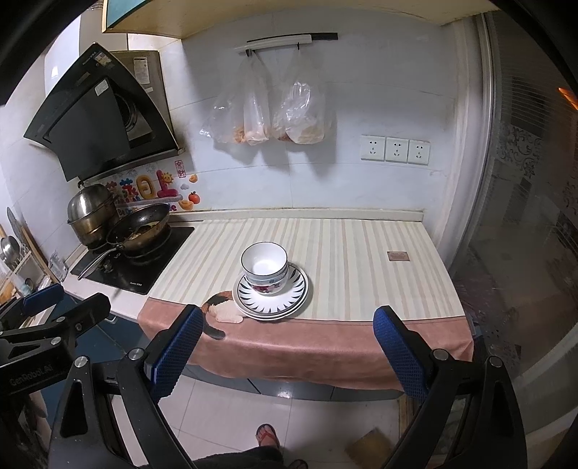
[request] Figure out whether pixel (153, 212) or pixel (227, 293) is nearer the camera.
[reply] pixel (227, 293)
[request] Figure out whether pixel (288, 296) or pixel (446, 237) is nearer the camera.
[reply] pixel (288, 296)
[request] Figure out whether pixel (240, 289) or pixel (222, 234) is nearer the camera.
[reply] pixel (240, 289)
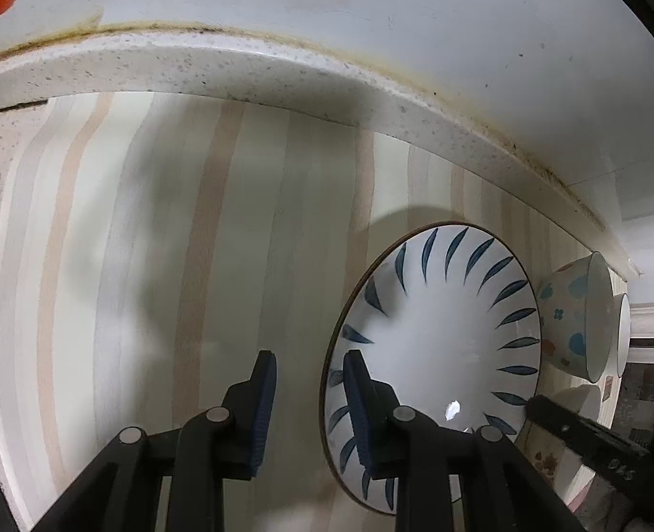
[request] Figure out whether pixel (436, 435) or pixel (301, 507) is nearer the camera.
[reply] pixel (436, 435)
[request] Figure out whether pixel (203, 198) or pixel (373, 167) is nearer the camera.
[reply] pixel (203, 198)
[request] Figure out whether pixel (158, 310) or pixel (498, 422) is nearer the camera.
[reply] pixel (158, 310)
